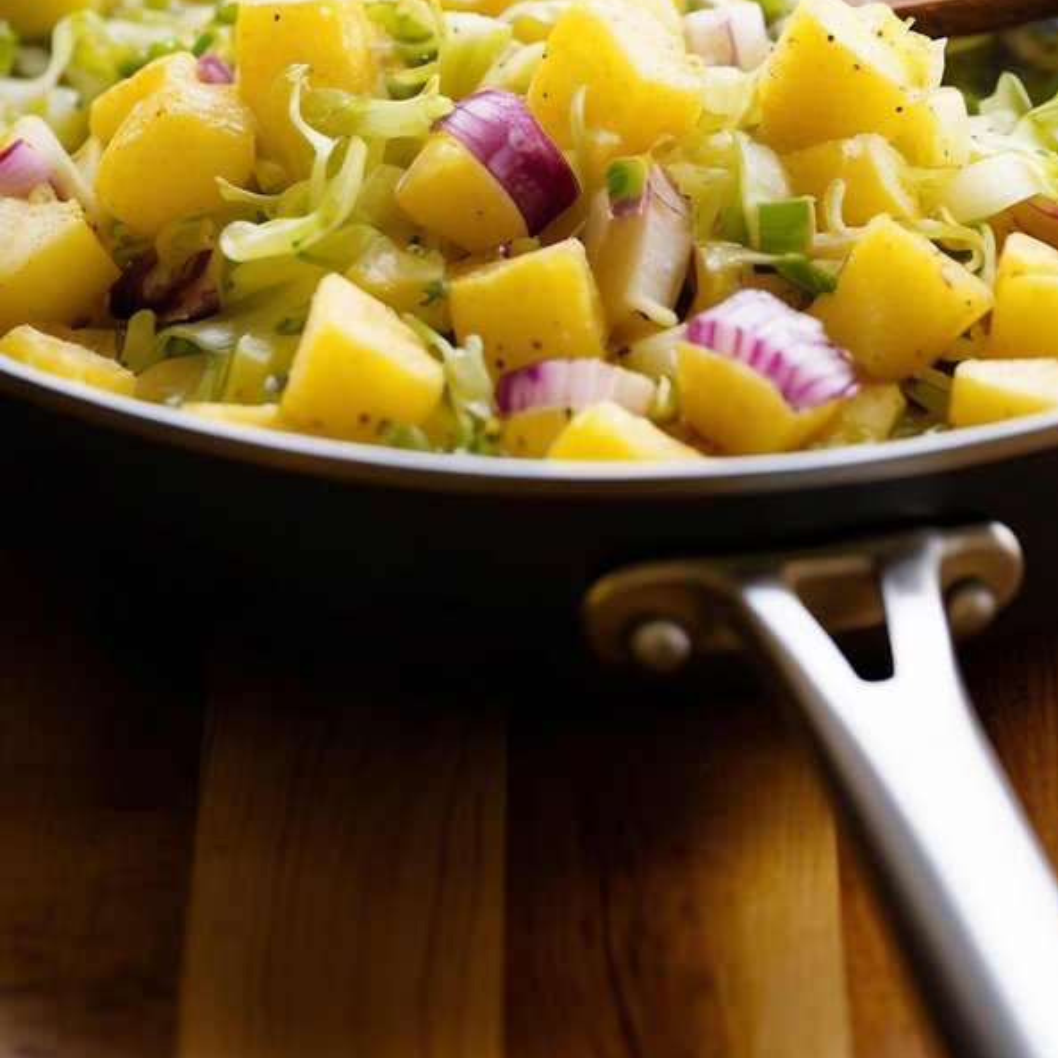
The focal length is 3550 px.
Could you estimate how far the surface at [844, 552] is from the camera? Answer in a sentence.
It's roughly 50.3 cm from the lens.
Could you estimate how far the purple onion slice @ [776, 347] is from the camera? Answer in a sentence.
It's roughly 55.3 cm from the lens.
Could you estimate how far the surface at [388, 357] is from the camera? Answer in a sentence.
It's roughly 54.2 cm from the lens.
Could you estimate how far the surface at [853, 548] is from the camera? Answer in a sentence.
It's roughly 50.4 cm from the lens.
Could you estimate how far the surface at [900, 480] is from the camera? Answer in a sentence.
It's roughly 50.0 cm from the lens.
